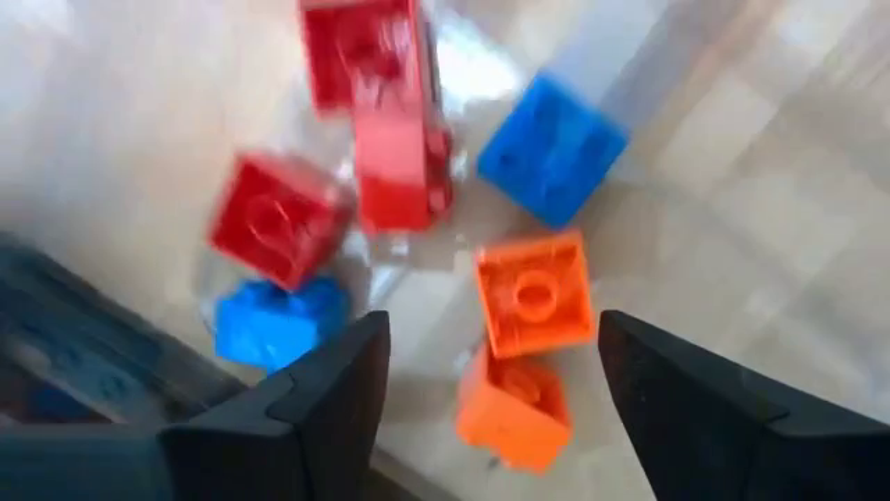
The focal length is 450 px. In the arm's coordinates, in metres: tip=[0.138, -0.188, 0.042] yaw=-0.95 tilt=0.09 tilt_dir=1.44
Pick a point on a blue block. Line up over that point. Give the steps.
Blue block: at (558, 145)
Going straight down, the gripper lands at: (488, 293)
Gap right in the image ≈ 0.018 m
Gap up in the image ≈ 0.042 m
Image right, in the arm's axes = (cos(yaw), sin(yaw)) = (cos(-0.95), sin(-0.95)) = (0.582, -0.813)
Image up, in the arm's axes = (-sin(yaw), cos(yaw)) = (0.813, 0.582)
Move = gap right · image right + gap up · image up = 0.018 · (0.582, -0.813) + 0.042 · (0.813, 0.582) = (0.045, 0.010) m
Target = tip + move = (0.138, -0.188) + (0.045, 0.010) = (0.183, -0.178) m
Distance to move = √(0.045² + 0.010²) = 0.046 m
Lined up already (within 0.02 m)? 0.046 ≥ 0.02, so no
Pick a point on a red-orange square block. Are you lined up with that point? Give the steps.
Red-orange square block: at (533, 279)
Going straight down, the gripper lands at: (488, 293)
Gap right in the image ≈ 0.013 m
Gap up in the image ≈ 0.004 m
Image right, in the arm's axes = (cos(yaw), sin(yaw)) = (cos(-0.95), sin(-0.95)) = (0.582, -0.813)
Image up, in the arm's axes = (-sin(yaw), cos(yaw)) = (0.813, 0.582)
Move = gap right · image right + gap up · image up = 0.013 · (0.582, -0.813) + 0.004 · (0.813, 0.582) = (0.011, -0.008) m
Target = tip + move = (0.138, -0.188) + (0.011, -0.008) = (0.149, -0.196) m
Distance to move = √(0.011² + (-0.008)²) = 0.014 m
Lined up (within 0.02 m)? 0.014 < 0.02, so yes
